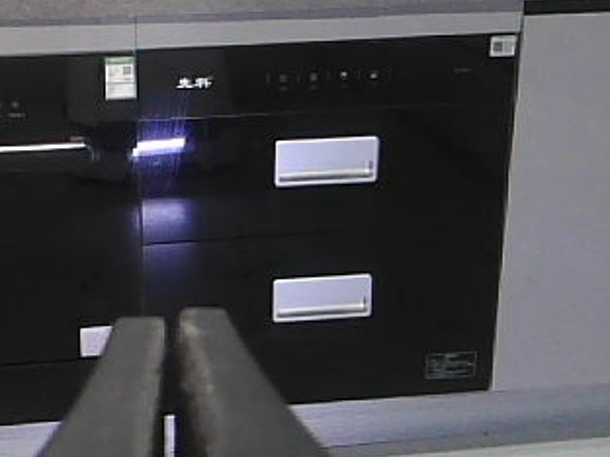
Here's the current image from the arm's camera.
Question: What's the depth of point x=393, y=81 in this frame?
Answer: About 1.50 metres

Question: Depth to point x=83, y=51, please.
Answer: About 1.36 metres

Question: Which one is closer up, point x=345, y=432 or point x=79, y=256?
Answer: Point x=79, y=256

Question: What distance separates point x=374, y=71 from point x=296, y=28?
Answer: About 0.14 metres

